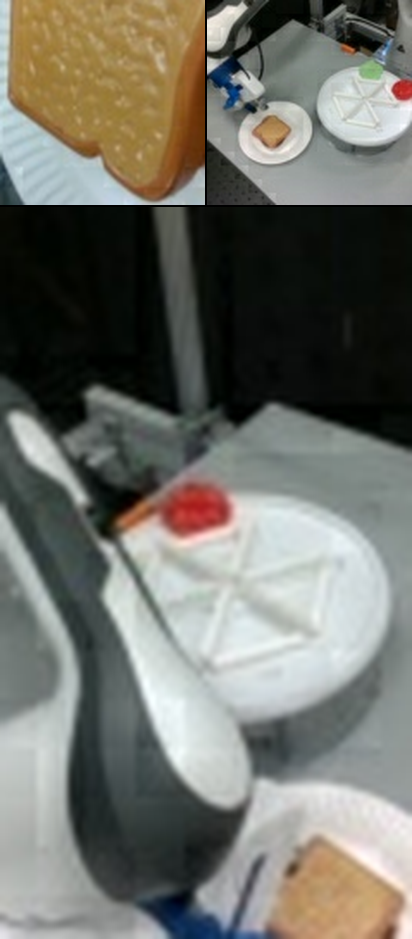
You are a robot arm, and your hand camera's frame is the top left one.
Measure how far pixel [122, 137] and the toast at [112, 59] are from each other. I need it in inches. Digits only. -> 0.9
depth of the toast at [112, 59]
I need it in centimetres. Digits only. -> 11.0
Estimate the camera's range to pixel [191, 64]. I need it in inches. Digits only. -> 3.7
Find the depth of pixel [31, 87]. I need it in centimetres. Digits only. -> 14.0
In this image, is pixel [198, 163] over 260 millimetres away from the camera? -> nope
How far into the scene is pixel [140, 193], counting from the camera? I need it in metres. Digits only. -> 0.111
